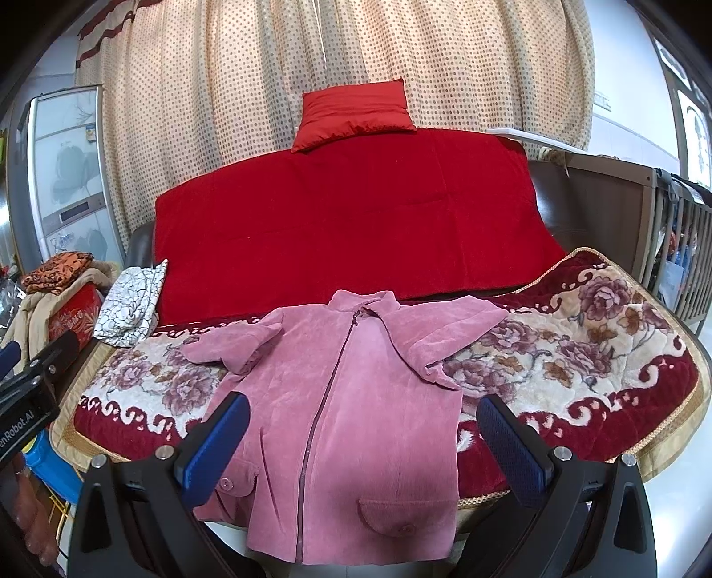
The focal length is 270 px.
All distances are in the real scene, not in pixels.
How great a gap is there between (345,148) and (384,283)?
1.445 ft

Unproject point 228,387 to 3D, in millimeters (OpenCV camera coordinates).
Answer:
(-236, 132, 435)

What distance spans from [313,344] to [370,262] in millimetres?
292

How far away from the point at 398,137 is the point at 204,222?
0.691 metres

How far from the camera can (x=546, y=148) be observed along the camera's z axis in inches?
31.16

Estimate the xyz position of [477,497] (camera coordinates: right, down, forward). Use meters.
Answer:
(0.148, 0.233, 0.268)

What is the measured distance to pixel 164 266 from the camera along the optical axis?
0.798 meters

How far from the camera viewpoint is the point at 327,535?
247 mm

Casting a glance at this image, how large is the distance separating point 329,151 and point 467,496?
2.933ft

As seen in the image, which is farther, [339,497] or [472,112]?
[472,112]

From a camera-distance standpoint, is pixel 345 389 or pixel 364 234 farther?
pixel 364 234

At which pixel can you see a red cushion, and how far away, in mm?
(356, 114), 730 mm

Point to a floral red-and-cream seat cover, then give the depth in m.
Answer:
(579, 351), 0.415 m

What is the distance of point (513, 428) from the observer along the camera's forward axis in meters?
0.082

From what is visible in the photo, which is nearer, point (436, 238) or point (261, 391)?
point (261, 391)

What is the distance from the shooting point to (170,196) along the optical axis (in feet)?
2.694

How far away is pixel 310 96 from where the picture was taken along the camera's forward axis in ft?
2.684

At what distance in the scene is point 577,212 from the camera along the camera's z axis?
683 millimetres

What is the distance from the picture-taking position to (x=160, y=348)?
0.614m

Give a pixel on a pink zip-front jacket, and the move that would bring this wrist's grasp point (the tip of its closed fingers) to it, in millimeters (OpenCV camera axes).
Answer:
(352, 400), offset (-13, 87, 248)
